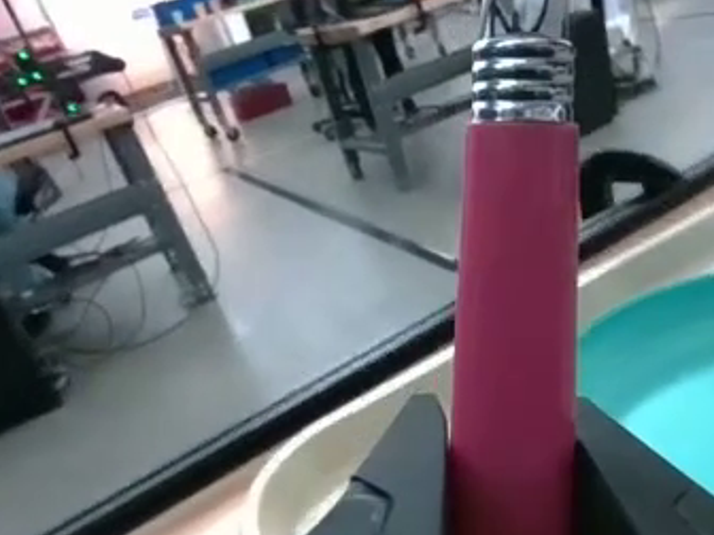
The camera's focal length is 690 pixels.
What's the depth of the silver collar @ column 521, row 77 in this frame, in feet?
That's 0.3 ft.
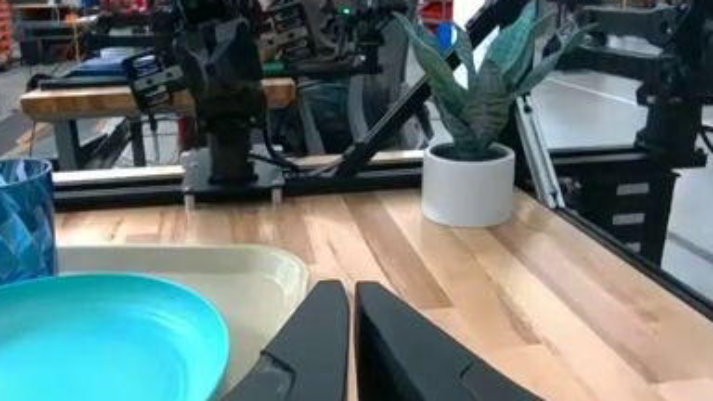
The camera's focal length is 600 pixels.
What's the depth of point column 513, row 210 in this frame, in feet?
That's 2.4 ft.
